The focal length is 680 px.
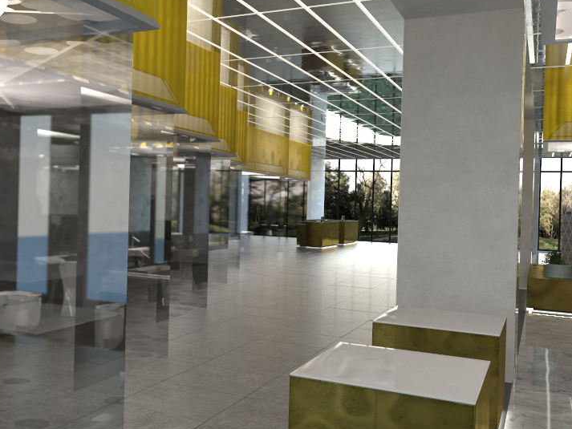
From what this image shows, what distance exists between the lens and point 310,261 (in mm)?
31215

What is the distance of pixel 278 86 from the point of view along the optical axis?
20377mm

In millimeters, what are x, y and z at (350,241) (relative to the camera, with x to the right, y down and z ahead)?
(4072, 1799, 47573)

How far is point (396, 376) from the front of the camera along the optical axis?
562cm

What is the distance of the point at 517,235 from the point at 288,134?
2418 centimetres

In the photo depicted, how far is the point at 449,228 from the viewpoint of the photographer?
11.0 m

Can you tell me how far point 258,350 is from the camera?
38.2 feet

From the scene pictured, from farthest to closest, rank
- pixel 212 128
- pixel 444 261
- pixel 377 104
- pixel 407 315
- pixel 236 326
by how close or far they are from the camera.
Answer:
pixel 377 104 > pixel 212 128 > pixel 236 326 > pixel 444 261 > pixel 407 315

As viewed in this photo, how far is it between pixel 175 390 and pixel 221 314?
6.29 meters

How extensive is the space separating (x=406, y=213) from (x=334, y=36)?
16.1ft

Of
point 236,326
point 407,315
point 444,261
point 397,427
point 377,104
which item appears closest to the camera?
point 397,427

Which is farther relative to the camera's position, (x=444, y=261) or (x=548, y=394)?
(x=444, y=261)

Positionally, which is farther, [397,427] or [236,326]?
[236,326]

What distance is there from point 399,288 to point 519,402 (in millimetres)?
2341

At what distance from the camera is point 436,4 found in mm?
10422

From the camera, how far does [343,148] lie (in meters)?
42.8

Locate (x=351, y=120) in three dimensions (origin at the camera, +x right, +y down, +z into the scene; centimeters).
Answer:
(252, -377, 2872)

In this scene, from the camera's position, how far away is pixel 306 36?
566 inches

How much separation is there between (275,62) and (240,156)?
889cm

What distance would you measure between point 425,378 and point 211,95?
35.8ft

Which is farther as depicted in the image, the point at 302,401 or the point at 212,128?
the point at 212,128

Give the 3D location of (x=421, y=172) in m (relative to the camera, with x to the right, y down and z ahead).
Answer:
(1.99, -0.65, 11.16)

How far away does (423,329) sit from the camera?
8.11 m
